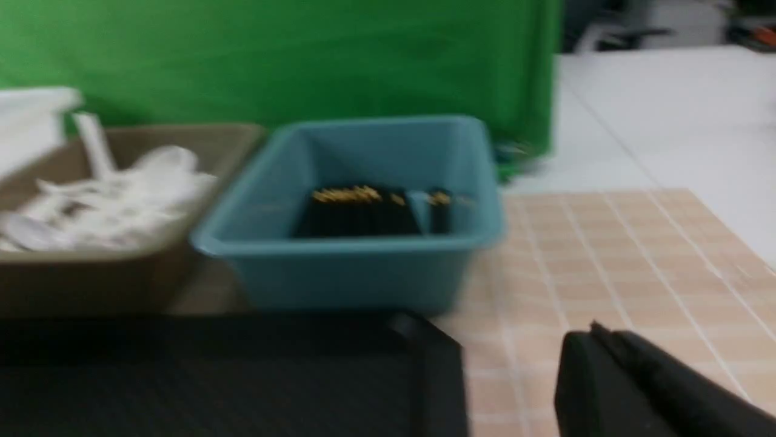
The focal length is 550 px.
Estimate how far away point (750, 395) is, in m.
0.375
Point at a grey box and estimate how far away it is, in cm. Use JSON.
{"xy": [91, 280], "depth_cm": 42.4}
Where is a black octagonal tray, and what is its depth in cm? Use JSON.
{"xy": [212, 377], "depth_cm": 40.8}
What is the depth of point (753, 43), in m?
1.350
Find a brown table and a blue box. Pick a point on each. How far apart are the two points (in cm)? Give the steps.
Brown table: at (606, 261), depth ~ 53.1 cm
Blue box: at (351, 274), depth ~ 41.8 cm
Offset across the image ~ 23.5 cm
Depth offset = 53.1 - 41.8 = 11.3 cm
Distance = sqrt(offset across the image**2 + depth offset**2) = sqrt(23.5**2 + 11.3**2) = 26.1 cm
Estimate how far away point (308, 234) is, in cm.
56.0
